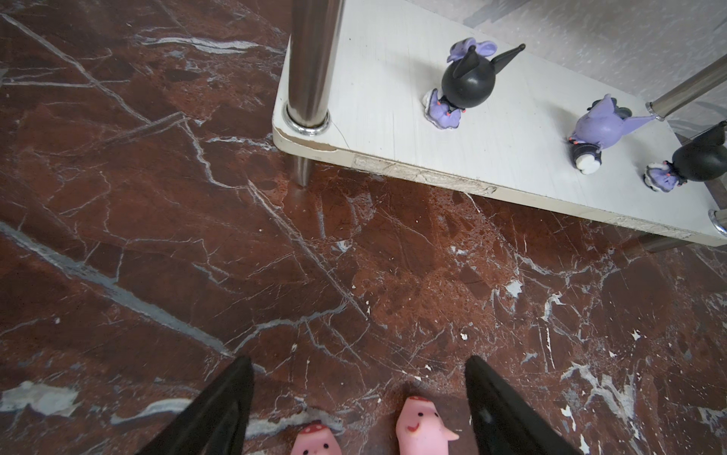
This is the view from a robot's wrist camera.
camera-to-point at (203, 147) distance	20.7 cm
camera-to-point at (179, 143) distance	20.3 cm
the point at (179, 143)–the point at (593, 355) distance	41.3 cm
